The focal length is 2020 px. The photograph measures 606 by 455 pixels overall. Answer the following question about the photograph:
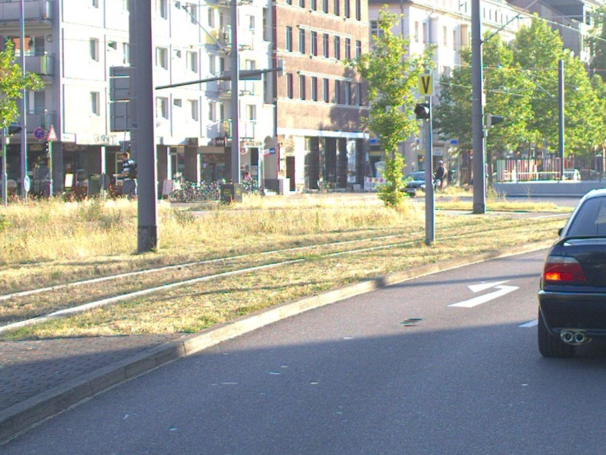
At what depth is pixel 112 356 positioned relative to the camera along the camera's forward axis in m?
15.7

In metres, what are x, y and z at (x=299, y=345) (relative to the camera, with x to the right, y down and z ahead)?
(-0.03, 1.03, 17.90)

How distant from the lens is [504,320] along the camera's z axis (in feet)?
68.1

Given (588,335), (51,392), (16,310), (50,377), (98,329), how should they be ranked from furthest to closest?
1. (16,310)
2. (98,329)
3. (588,335)
4. (50,377)
5. (51,392)

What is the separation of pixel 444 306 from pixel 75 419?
433 inches

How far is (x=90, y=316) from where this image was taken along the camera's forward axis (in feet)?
69.1

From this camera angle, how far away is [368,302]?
2325 cm

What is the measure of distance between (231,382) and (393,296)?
32.0ft

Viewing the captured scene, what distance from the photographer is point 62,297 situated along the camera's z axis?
951 inches

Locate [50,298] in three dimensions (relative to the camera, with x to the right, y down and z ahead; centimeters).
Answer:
(-301, 84, 2411)

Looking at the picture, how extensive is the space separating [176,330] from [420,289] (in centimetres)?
791

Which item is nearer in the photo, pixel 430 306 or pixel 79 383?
pixel 79 383

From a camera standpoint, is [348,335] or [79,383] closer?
[79,383]

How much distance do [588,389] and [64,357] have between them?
4.15 meters

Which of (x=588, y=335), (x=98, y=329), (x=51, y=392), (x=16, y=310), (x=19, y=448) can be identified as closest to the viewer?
(x=19, y=448)

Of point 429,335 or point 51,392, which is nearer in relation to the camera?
point 51,392

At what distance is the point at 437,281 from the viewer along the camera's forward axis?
89.4ft

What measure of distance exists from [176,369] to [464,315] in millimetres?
6766

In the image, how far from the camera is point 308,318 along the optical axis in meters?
20.8

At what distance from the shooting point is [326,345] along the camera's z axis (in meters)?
17.9

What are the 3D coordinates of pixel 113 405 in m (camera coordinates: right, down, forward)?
(-1.25, 1.16, 13.33)

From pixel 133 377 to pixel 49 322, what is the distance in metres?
6.43

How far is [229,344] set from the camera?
56.9 ft
